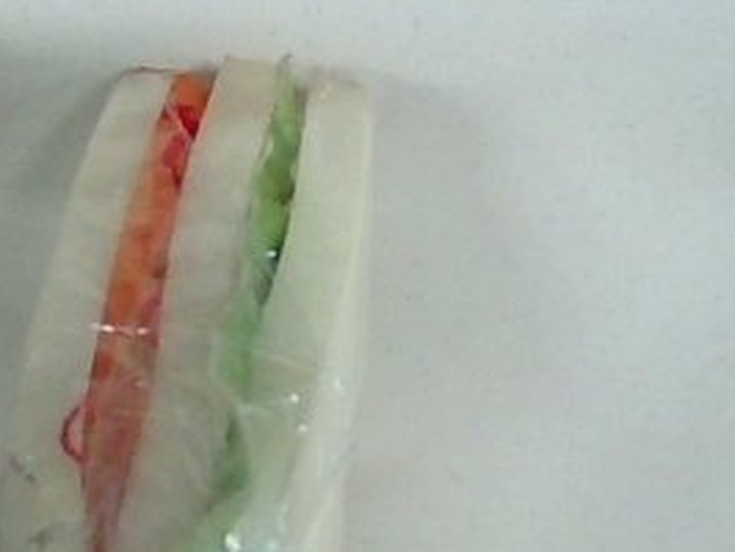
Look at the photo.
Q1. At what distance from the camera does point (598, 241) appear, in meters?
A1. 0.239 meters

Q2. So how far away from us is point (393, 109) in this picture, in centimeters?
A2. 22.6 centimeters

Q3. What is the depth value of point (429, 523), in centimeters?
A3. 25.4 centimeters

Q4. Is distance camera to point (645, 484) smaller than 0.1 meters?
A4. no

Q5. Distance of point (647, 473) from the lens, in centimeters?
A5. 25.6 centimeters

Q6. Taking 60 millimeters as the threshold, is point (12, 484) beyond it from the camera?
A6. yes

